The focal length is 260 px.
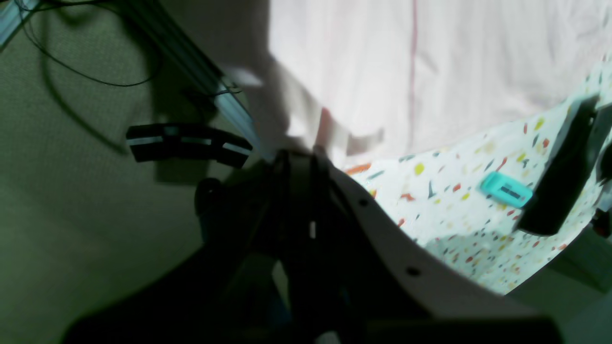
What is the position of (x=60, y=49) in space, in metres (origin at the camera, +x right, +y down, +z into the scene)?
(-0.619, -0.311, 0.649)

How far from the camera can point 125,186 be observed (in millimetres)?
881

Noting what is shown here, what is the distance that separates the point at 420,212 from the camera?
0.818 feet

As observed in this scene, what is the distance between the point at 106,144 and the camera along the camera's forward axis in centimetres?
79.8

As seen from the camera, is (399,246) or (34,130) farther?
(34,130)

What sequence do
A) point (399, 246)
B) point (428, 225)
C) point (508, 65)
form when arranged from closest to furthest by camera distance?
point (399, 246), point (508, 65), point (428, 225)

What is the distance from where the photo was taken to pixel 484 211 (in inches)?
11.98

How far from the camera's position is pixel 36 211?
0.808 meters

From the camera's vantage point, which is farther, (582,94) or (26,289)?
(26,289)

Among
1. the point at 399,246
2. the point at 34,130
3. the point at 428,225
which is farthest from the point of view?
the point at 34,130

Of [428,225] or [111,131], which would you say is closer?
[428,225]

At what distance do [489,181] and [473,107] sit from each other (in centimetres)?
10.6

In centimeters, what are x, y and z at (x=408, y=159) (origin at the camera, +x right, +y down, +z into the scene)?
(7.9, -1.0, 20.4)

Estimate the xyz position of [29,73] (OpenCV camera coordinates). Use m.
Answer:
(-0.697, -0.251, 0.648)

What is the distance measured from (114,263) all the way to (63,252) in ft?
0.536

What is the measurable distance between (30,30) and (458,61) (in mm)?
916

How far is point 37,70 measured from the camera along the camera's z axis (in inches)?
25.60

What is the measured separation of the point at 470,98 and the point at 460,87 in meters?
0.016

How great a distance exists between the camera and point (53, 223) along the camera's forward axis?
0.846 metres

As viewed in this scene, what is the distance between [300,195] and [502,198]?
0.964 feet

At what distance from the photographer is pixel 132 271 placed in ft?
3.456

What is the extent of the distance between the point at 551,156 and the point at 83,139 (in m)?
1.049

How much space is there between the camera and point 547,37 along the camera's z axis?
195 millimetres
